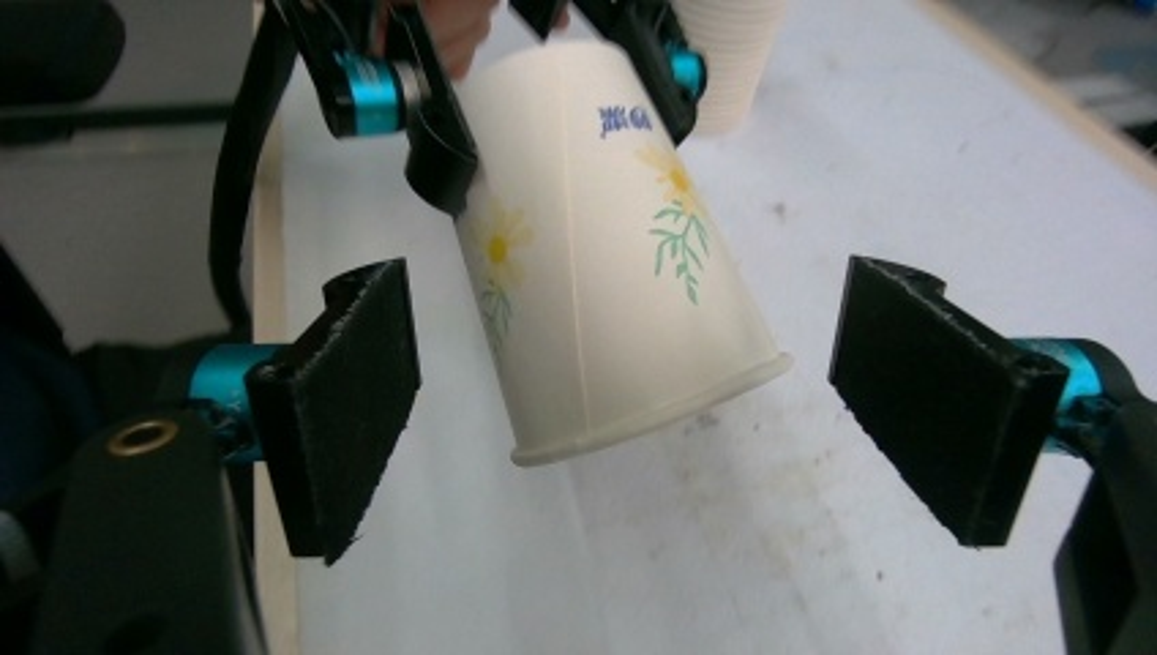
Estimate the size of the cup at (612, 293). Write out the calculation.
Real size ≈ 8.0 cm
Edges: (531, 49), (657, 427)
Size in the image = √((657 - 531)² + (427 - 49)²) = 398 px
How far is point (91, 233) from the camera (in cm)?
109.8
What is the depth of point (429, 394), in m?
0.244
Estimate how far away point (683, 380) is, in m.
0.105
